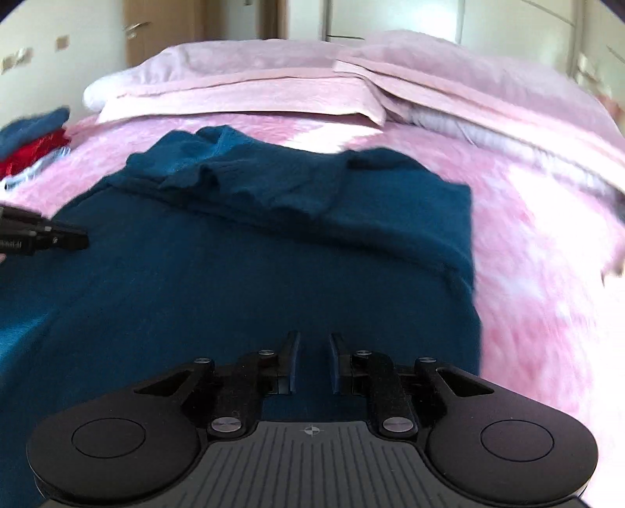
which of the point at <209, 242> and the point at <229, 76> does the camera see from farther away
Return JSON. -> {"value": "point at <229, 76>"}
The point at <224, 170> or the point at <193, 498>, which one's closer? Return JSON. -> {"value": "point at <193, 498>"}
Tell me how far it is between the point at <193, 498> and the point at <229, 76>. In centimetres, please. Return JSON. -> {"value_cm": 65.0}
Let me check the distance from the point at <224, 170> to the point at <209, 242>. In centimetres, please. Return JSON. -> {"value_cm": 7.1}
So how far away from us is the point at <556, 297> in this picture in centimetres? Return JSON. -> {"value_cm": 19.9}
Give the depth of the point at <225, 158> relative to the camera. In centimetres, please. Return JSON. -> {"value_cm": 28.5}
Distance of the point at <225, 158> relative to the point at <556, 297> in centimetres? Return JSON. -> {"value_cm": 35.9}
Give me the depth of the point at <208, 247>. In centimetres, please. Return JSON. -> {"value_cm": 21.6}
